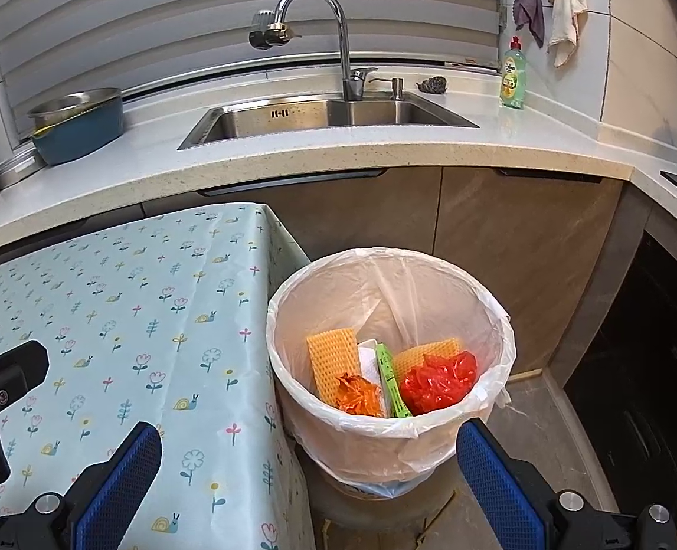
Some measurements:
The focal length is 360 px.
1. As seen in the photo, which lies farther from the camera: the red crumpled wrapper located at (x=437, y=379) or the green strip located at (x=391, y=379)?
green strip
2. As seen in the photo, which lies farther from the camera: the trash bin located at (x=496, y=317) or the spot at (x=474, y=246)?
spot at (x=474, y=246)
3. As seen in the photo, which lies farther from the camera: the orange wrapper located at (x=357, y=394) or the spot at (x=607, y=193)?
spot at (x=607, y=193)
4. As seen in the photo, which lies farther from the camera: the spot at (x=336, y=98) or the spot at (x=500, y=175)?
spot at (x=336, y=98)
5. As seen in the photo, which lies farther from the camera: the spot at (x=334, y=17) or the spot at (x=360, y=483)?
spot at (x=334, y=17)
